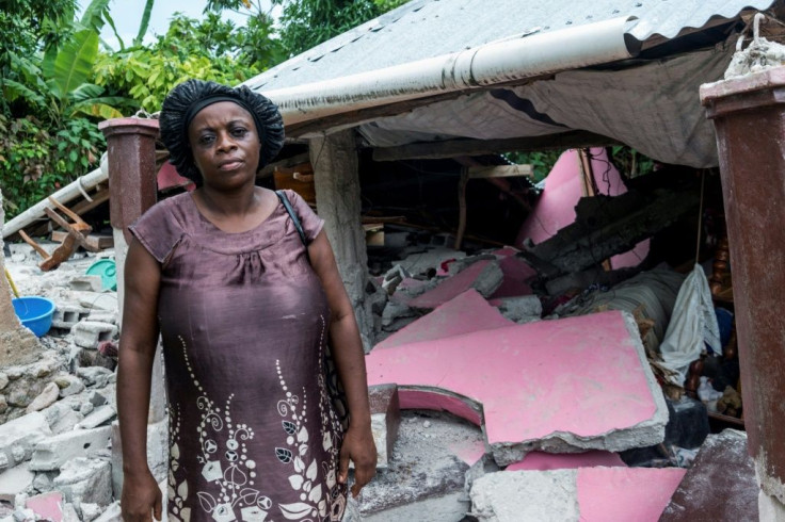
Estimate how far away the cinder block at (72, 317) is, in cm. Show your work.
Edges: (53, 315), (87, 315)
True size ≈ 32.2 cm
Size in the image = 87 − 53 = 34 px
Focal length ≈ 650 px
Distance = focal length × true size ÷ size in the image = 650 × 32.2 ÷ 34 = 615.6 cm
